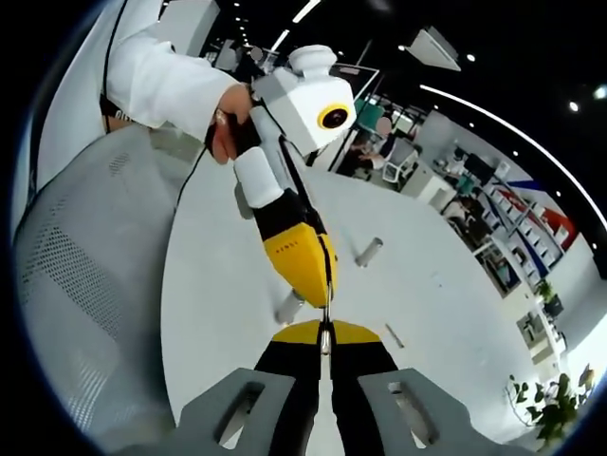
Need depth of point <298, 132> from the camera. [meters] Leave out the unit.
0.143
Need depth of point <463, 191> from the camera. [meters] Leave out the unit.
3.040
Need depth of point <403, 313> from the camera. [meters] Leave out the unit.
0.327
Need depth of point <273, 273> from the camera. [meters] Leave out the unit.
0.284
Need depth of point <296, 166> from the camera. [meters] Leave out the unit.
0.154
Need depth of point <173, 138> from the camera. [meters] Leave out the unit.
0.769
